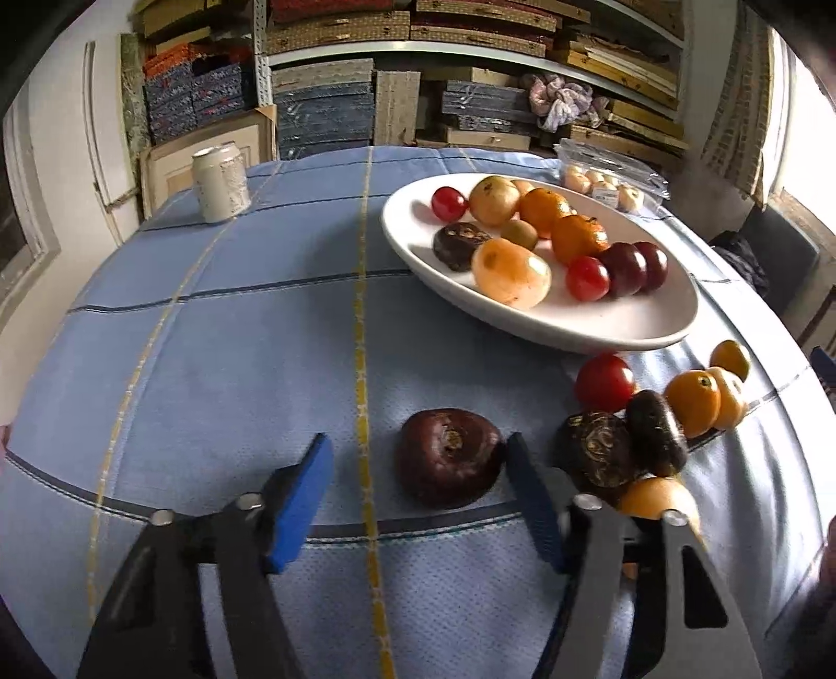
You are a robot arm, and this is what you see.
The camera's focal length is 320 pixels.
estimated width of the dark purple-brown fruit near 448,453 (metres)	0.041
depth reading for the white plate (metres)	0.185
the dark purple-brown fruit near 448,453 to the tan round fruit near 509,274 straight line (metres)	0.097
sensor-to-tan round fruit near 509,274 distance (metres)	0.159
